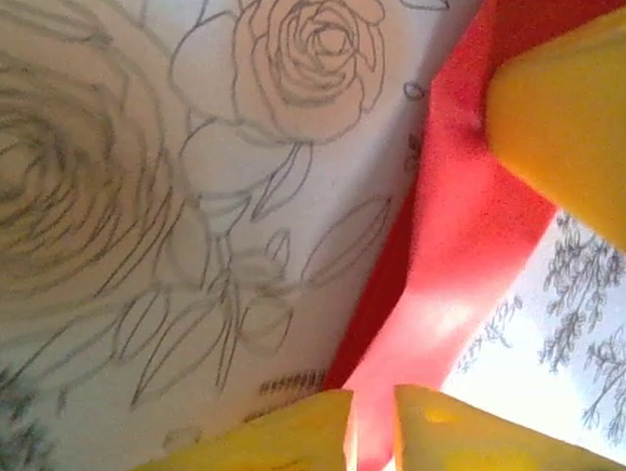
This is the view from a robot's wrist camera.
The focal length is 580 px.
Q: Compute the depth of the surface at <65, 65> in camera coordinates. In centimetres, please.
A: 6.8 cm
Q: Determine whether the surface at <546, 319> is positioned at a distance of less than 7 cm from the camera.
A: No
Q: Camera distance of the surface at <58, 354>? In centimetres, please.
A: 7.7 cm
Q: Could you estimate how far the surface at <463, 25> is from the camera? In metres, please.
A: 0.097 m
